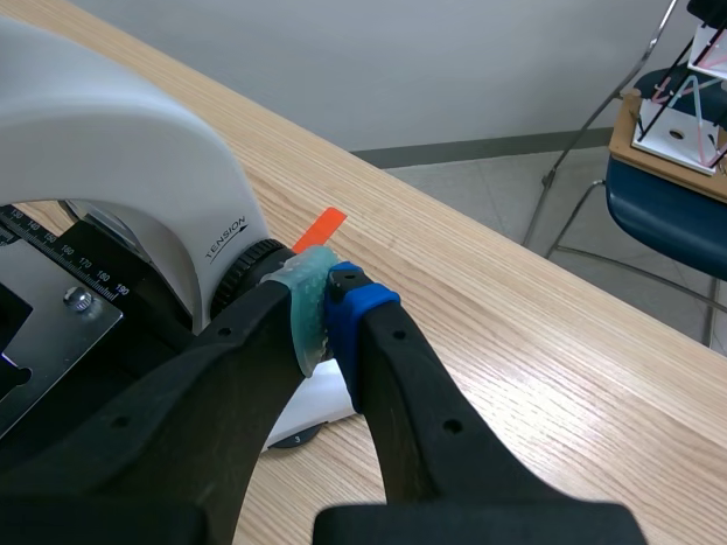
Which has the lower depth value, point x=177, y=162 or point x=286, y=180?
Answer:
Point x=177, y=162 is nearer.
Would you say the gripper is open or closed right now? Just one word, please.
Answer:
Closed
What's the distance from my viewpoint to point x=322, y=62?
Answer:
Point x=322, y=62 sits about 106 cm away.
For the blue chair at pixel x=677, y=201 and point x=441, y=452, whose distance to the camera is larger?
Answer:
The blue chair at pixel x=677, y=201 is farther.
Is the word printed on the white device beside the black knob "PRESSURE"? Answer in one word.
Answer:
TENSION
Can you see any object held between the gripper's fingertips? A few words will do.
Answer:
No, nothing visible between them
